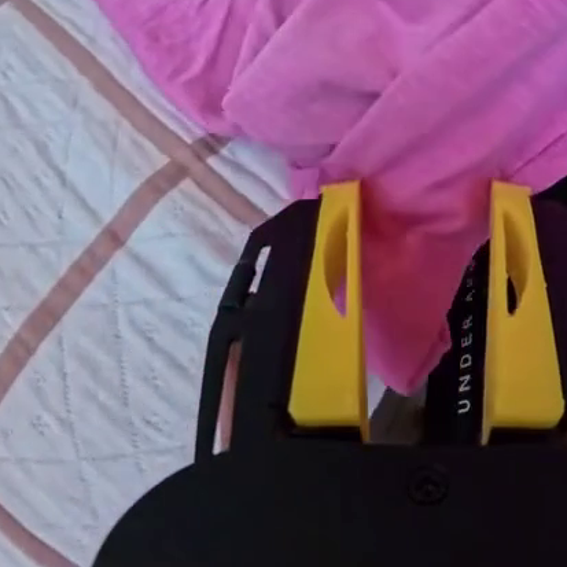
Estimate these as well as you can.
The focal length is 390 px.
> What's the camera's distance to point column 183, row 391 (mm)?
162 millimetres
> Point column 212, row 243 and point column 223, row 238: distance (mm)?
6 millimetres
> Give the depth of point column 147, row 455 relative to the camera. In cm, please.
15.3 centimetres
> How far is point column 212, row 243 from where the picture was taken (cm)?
17.5 centimetres
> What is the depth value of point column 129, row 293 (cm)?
16.5 centimetres
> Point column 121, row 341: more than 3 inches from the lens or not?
Yes
